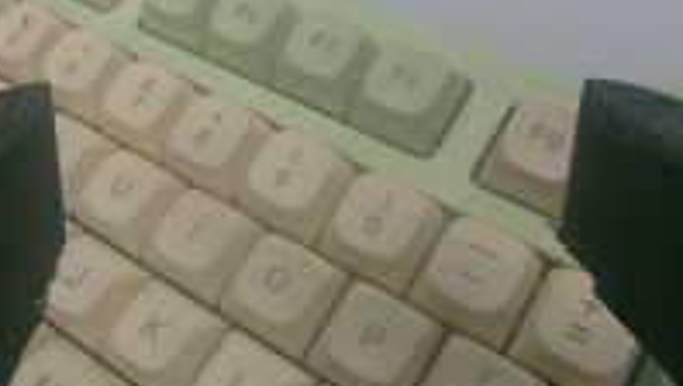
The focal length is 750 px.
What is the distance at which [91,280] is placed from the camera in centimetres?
13.7

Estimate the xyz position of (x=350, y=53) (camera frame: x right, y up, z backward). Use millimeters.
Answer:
(1, 28, -149)

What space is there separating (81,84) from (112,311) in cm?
5.2

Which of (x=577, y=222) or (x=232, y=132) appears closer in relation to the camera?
(x=577, y=222)

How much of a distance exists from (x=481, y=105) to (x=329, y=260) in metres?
0.04

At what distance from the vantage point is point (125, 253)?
0.471 feet

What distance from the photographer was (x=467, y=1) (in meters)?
0.21

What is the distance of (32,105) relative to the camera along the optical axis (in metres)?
0.09

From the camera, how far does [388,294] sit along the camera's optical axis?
0.434 feet

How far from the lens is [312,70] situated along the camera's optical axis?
0.15 metres

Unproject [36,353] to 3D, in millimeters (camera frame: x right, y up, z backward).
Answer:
(-55, -29, -133)

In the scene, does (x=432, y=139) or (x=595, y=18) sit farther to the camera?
(x=595, y=18)

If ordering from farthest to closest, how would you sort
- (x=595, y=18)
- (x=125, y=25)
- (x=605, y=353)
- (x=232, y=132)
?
(x=595, y=18)
(x=125, y=25)
(x=232, y=132)
(x=605, y=353)

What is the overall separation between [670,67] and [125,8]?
0.14 metres

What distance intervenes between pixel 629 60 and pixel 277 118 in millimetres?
96

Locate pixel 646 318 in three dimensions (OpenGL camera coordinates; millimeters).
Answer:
(33, -14, -87)

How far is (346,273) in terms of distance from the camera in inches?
5.33

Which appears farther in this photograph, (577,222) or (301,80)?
(301,80)

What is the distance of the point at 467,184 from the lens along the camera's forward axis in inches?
5.70

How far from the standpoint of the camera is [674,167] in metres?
0.08

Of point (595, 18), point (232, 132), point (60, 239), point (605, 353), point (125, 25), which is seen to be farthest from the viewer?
point (595, 18)

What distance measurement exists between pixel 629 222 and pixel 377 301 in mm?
53

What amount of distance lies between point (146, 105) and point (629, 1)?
132 mm
